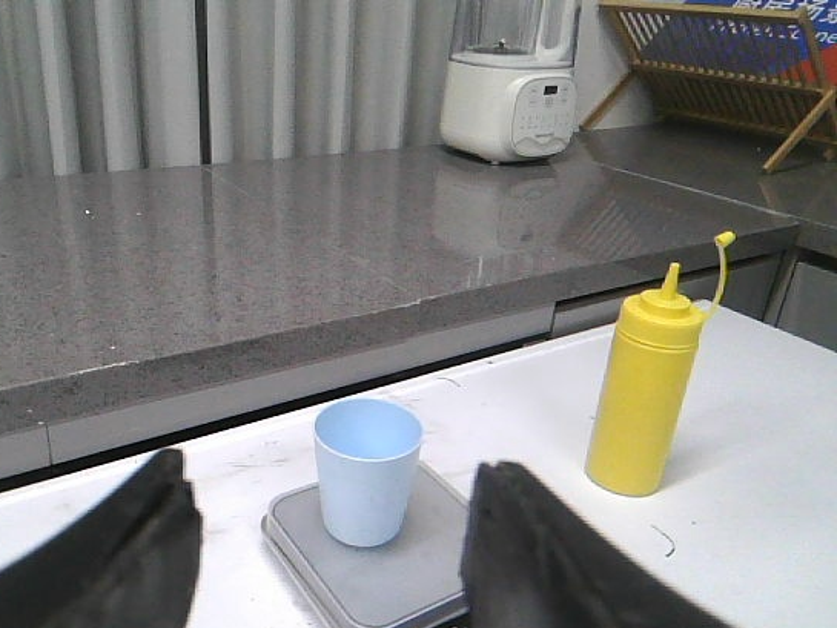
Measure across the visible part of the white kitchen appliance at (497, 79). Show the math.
Real size ~ 21.8 cm
Edge pixels: (447, 77), (573, 82)
Size in the image = sqrt((573 - 447)**2 + (82 - 77)**2) = 126 px
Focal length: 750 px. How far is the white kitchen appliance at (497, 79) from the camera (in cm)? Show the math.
Distance = focal length * real size / size in the image = 750 * 21.8 / 126 = 129.8 cm
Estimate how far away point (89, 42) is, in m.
1.124
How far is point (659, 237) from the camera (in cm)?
101.2
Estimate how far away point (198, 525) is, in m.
0.114
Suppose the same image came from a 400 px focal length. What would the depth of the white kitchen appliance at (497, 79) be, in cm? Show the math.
Distance = focal length * real size / size in the image = 400 * 21.8 / 126 = 69.2 cm
